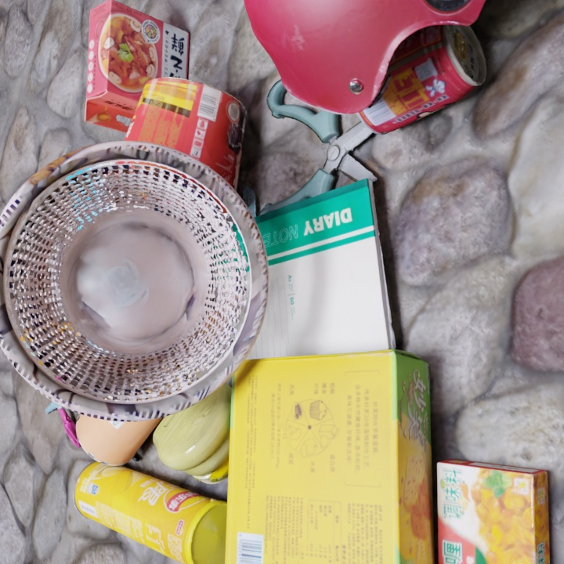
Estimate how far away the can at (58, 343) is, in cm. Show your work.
Opposite edges: (24, 345), (89, 340)
Real size ≈ 8.4 cm
Size in pixels = sqrt((89 - 24)^2 + (345 - 340)^2) = 65 px
Focal length ≈ 720 px
Depth = focal length * real size / size in pixels = 720 * 8.4 / 65 = 93.0 cm
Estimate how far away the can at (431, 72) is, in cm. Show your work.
Opposite edges: (359, 114), (484, 54)
Real size ≈ 11.2 cm
Size in pixels = sqrt((484 - 359)^2 + (114 - 54)^2) = 139 px
Depth = focal length * real size / size in pixels = 720 * 11.2 / 139 = 58.0 cm
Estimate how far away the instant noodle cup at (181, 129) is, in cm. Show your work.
Opposite edges: (137, 103), (242, 151)
Real size ≈ 11.8 cm
Size in pixels = sqrt((242 - 137)^2 + (151 - 103)^2) = 115 px
Depth = focal length * real size / size in pixels = 720 * 11.8 / 115 = 73.9 cm
